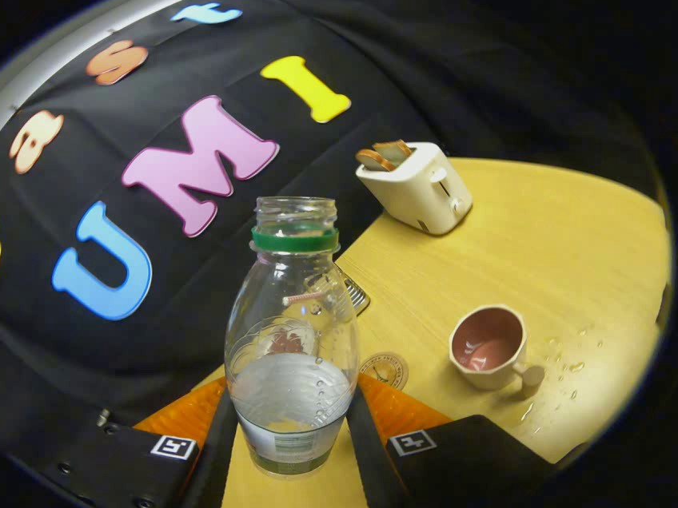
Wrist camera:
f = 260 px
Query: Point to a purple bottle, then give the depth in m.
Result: I don't see the purple bottle anywhere in the frame.
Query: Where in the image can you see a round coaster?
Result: (385, 370)
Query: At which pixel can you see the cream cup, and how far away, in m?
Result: (487, 347), 0.25 meters
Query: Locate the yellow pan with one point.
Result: No yellow pan in view, so I can't say.
